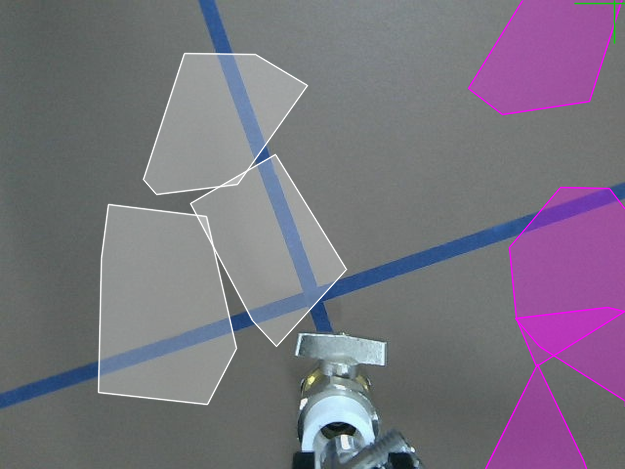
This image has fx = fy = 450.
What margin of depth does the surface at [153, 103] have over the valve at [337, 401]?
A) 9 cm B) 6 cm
A
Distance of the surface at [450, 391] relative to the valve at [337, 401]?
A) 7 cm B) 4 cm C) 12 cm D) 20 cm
C
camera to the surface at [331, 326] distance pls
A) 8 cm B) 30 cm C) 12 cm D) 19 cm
B
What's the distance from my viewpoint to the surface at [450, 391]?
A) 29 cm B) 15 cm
A
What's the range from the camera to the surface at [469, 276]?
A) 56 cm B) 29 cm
B
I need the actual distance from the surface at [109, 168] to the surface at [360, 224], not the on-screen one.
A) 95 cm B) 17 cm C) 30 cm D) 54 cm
B
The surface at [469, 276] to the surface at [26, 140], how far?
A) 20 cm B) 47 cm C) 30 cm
C
